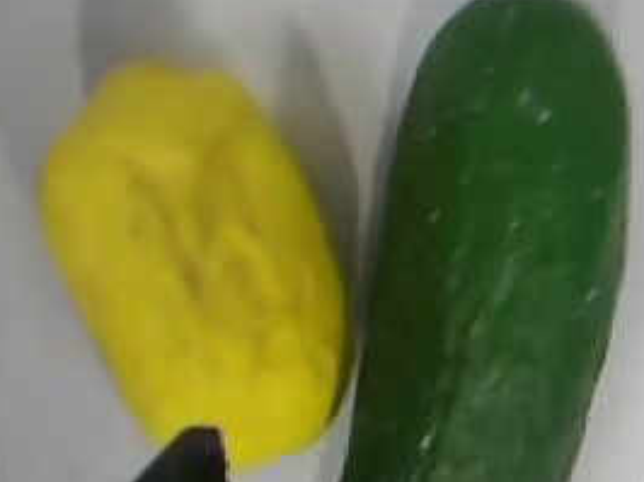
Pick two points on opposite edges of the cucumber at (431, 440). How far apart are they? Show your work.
Real size ≈ 3.6 cm
Opposite edges: (351, 423), (569, 469)
Size in the image = sqrt((569 - 351)^2 + (469 - 423)^2) = 223 px
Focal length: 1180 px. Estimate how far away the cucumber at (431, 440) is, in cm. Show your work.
Depth = focal length * real size / size in the image = 1180 * 3.6 / 223 = 19.0 cm
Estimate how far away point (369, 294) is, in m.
0.201
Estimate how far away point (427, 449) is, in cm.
18.4
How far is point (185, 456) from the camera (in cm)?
10.7
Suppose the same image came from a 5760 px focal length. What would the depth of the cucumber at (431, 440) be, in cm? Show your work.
Depth = focal length * real size / size in the image = 5760 * 3.6 / 223 = 93.0 cm
